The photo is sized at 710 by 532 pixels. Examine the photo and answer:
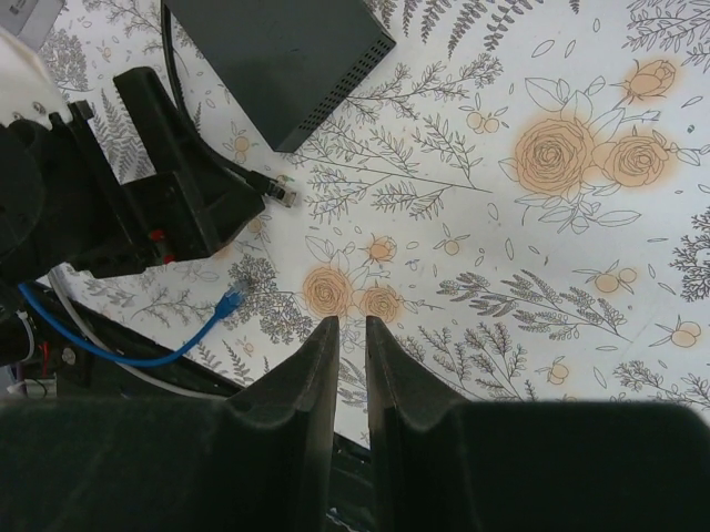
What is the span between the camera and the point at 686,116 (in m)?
0.213

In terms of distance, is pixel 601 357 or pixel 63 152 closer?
pixel 63 152

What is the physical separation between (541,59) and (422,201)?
0.101m

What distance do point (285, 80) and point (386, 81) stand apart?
63mm

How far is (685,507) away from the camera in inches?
1.14

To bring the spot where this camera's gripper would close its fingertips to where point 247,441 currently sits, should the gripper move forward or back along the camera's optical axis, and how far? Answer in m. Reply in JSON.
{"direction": "back", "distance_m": 0.106}

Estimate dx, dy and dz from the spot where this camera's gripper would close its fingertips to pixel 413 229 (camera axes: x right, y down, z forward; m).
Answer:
(0.039, -0.046, 0.133)

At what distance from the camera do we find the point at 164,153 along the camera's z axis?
222 millimetres

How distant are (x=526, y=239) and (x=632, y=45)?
0.110m

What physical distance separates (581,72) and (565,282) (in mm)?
113

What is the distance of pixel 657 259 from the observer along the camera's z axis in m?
0.230

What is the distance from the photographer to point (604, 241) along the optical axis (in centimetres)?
23.8

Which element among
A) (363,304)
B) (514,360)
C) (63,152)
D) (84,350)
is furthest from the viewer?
(84,350)

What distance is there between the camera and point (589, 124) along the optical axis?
230 millimetres

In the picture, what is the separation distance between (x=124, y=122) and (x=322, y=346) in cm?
34.8

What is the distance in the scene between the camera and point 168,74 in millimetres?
334

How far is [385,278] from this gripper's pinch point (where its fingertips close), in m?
0.150

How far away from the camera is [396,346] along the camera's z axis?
4.51 inches

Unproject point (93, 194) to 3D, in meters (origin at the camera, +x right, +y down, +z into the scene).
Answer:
(-0.134, -0.039, 0.222)

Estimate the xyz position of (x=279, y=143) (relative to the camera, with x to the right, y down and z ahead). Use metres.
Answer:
(-0.049, -0.082, 0.281)

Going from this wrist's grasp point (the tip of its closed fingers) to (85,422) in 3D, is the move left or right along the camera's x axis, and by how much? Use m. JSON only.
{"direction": "left", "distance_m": 0.019}

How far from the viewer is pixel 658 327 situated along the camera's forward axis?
23.6cm

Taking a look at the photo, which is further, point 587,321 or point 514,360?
point 514,360

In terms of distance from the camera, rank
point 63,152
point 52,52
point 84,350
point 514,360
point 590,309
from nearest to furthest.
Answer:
1. point 63,152
2. point 590,309
3. point 514,360
4. point 52,52
5. point 84,350

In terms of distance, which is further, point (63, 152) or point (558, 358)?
point (558, 358)

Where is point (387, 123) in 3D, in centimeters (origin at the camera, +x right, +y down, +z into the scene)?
(2.0, -9.3, 27.5)

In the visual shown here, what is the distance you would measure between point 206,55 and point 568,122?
0.761 feet
